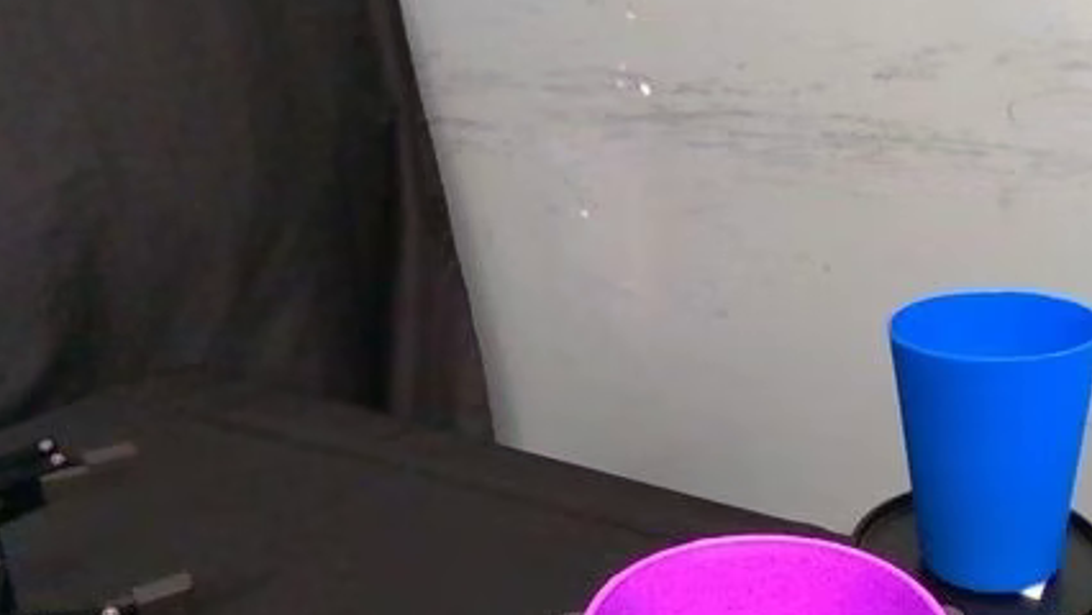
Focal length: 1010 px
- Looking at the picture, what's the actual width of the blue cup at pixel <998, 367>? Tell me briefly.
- The blue cup at pixel <998, 367> has a width of 5.0 cm.
